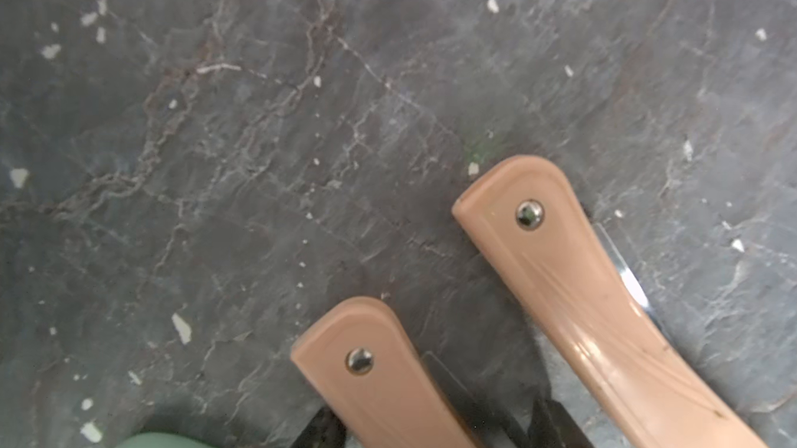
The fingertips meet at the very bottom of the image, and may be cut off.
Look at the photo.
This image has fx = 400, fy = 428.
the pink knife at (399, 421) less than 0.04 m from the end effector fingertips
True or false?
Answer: true
